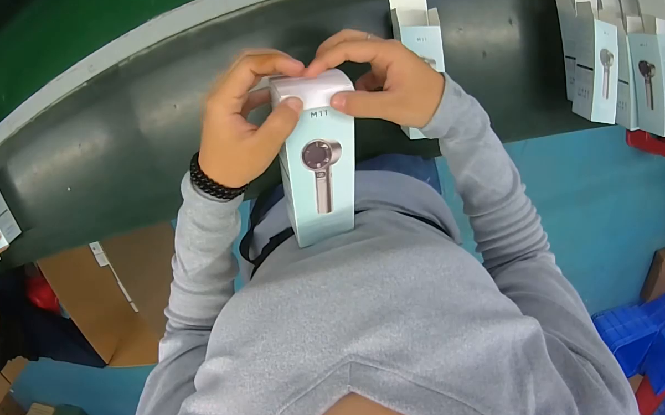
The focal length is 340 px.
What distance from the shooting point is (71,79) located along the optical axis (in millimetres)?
433

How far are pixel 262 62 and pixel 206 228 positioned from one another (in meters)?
0.149

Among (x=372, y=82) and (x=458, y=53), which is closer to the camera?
(x=372, y=82)

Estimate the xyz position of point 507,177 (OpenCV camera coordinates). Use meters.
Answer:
(0.166, -0.030, 0.292)

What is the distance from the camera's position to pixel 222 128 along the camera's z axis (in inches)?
9.29

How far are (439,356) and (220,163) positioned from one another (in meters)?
0.205

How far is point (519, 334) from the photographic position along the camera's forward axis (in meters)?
0.177

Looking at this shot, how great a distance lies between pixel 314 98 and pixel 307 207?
10.9cm

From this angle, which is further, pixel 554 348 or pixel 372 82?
pixel 372 82

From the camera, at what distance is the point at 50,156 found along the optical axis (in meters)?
0.500

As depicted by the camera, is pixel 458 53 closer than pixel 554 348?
No

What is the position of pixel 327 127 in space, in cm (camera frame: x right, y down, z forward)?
(-0.4, -6.6, 27.7)

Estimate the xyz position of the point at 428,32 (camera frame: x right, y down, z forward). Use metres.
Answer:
(0.134, -0.238, 0.409)

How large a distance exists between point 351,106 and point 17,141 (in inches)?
27.57

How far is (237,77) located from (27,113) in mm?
578

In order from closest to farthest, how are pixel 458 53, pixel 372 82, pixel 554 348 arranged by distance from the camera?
pixel 554 348 → pixel 372 82 → pixel 458 53

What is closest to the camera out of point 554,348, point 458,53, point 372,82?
point 554,348

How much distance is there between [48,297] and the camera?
1027 millimetres

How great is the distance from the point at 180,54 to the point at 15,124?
0.417 meters

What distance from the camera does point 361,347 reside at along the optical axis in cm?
18.6

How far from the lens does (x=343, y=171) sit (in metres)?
0.307

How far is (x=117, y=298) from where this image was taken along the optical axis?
124.9 cm

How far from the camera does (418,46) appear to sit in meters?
0.417
